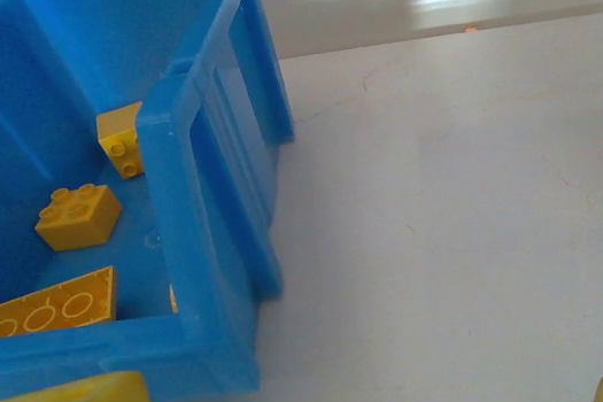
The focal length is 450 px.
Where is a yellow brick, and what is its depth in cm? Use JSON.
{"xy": [116, 132], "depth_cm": 28.5}
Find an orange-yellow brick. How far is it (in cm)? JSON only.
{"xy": [83, 301], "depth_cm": 20.2}
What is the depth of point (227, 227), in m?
0.179
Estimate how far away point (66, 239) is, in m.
0.253
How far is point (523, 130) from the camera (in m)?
0.285
